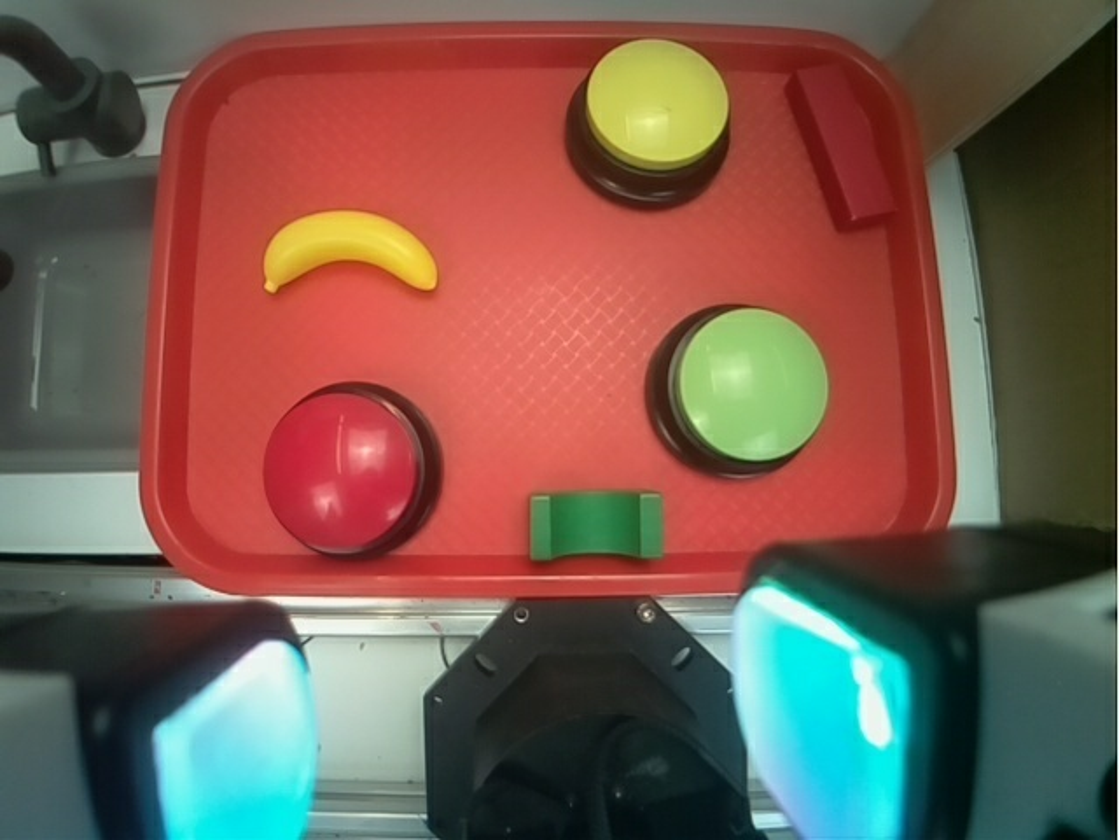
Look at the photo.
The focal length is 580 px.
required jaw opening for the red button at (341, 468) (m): 0.070
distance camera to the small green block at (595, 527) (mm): 266
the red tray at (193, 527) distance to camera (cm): 28.1
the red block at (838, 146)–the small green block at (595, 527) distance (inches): 9.5
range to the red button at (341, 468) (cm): 25.2
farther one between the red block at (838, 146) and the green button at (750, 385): red block
